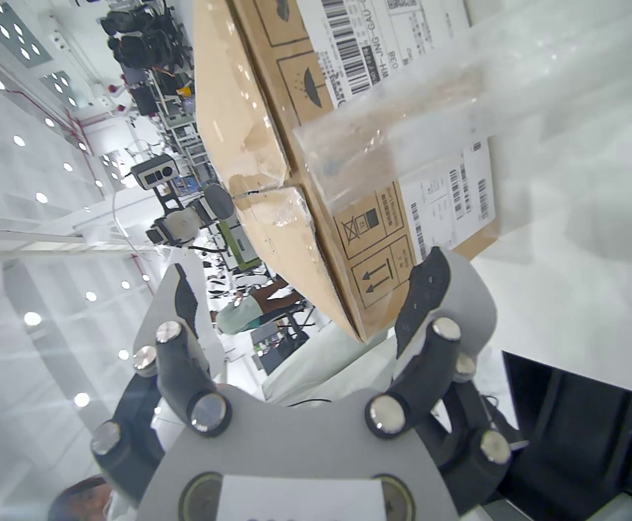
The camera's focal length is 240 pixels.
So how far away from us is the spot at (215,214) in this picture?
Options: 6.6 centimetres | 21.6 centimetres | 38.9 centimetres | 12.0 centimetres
38.9 centimetres
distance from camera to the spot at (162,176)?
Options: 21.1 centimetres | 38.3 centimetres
38.3 centimetres
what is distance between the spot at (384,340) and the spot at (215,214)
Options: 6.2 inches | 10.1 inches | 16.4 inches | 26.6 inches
26.6 inches
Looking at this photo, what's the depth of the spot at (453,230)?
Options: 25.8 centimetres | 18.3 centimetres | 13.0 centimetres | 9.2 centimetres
18.3 centimetres
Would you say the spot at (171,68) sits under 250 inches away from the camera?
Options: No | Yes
Yes
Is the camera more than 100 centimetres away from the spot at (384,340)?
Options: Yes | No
No
